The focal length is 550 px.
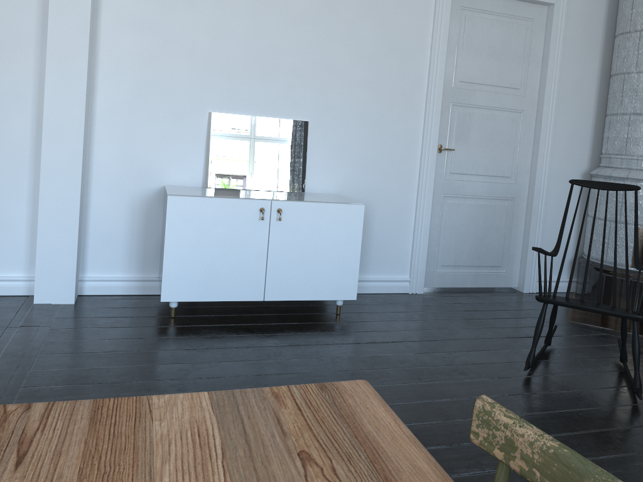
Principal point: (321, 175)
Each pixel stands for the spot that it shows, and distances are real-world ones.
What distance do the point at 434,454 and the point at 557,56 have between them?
346 centimetres

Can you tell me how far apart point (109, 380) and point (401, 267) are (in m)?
2.39

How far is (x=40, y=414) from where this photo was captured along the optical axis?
753 mm

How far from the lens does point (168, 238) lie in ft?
10.3

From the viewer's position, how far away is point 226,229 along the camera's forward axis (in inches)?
127

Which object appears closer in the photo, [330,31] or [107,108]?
[107,108]

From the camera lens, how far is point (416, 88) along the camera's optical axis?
13.6 ft

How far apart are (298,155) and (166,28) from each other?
1210mm

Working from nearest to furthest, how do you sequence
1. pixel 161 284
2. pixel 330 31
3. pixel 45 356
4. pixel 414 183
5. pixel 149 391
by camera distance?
pixel 149 391, pixel 45 356, pixel 161 284, pixel 330 31, pixel 414 183

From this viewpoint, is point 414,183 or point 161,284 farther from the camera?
point 414,183

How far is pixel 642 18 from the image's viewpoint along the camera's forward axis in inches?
164

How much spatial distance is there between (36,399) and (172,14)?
238 cm

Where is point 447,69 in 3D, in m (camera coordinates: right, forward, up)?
(0.97, 4.26, 0.82)

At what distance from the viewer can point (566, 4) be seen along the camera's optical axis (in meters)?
4.44

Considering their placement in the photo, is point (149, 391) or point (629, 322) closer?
point (149, 391)

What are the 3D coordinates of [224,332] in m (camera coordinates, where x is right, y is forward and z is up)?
(-0.54, 3.09, -0.88)

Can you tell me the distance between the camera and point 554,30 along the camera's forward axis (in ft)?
14.5

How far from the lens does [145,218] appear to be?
3633 millimetres

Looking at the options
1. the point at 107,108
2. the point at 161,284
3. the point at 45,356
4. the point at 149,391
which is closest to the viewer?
the point at 149,391

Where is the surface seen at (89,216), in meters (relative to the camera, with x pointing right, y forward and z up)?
(-1.48, 3.53, -0.26)

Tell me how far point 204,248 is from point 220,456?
2579mm

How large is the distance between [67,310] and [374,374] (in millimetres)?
1837

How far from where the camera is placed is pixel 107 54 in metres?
3.48
